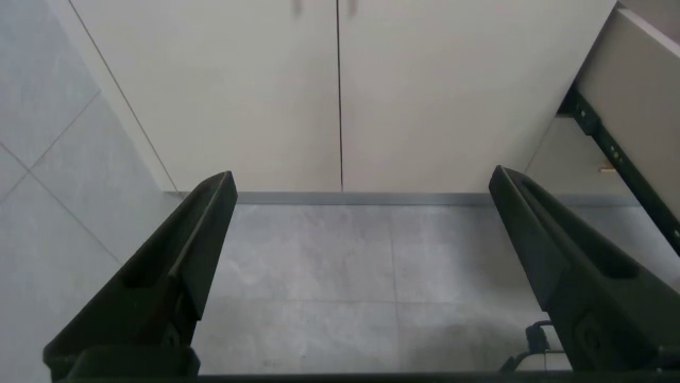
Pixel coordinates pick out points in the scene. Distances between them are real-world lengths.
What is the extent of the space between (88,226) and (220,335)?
0.363 m

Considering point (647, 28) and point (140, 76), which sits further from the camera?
point (140, 76)

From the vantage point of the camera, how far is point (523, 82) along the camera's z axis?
0.647 metres

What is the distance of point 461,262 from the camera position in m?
0.905

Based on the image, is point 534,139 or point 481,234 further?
point 481,234

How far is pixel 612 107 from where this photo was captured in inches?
22.71

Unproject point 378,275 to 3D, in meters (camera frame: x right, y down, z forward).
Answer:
(0.098, 0.204, 0.891)

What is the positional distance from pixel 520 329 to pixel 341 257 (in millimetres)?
453

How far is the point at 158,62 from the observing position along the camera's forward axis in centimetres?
63.2

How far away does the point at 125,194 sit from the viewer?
76.8cm

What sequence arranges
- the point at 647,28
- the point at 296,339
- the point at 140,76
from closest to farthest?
the point at 647,28 < the point at 140,76 < the point at 296,339

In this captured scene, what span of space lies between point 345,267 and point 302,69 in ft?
1.662

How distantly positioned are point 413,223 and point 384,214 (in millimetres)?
90

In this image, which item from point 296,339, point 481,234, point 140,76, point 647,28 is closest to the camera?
point 647,28

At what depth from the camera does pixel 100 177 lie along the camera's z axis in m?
0.689

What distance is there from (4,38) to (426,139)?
72.8cm

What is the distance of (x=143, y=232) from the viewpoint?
834mm

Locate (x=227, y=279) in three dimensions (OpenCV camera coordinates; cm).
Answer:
(-29.0, 21.6, 89.1)

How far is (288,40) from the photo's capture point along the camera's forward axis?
59.6 cm

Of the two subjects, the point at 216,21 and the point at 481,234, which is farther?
the point at 481,234

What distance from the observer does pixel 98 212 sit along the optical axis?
68.5 centimetres

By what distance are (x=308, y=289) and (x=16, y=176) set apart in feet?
1.978

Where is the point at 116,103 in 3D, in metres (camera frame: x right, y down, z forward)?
(-0.460, -0.188, 0.704)
